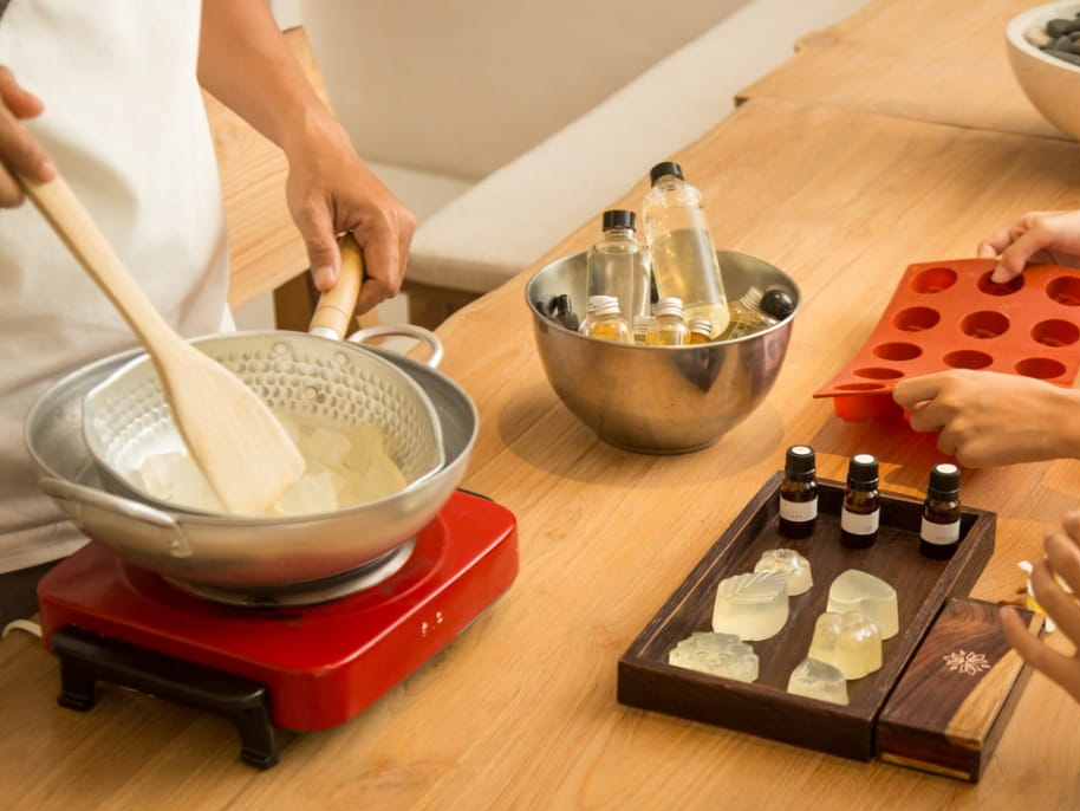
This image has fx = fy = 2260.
Please identify which of the wooden box at (799, 628) and the red silicone soap mold at (970, 329) is nearest the camera.
[a] the wooden box
[b] the red silicone soap mold
a

From this vantage point, how far off is the stainless steel wok?
[a] 2.8 m
[b] 1.4 m
[c] 5.6 m
b

How long is the wooden box at (799, 628) in reality?
[a] 0.9 m
[b] 0.5 m
[c] 0.3 m
[d] 1.6 m
c

Estimate the wooden box at (799, 628)'s real width, not how big it looks in the image.
[a] 0.3 m
[b] 0.6 m
[c] 0.2 m
[d] 0.4 m
c

How far off is the wooden spatula from whoever took this picture?
[a] 4.6 m
[b] 8.3 m
[c] 2.6 m
[d] 1.5 m
d

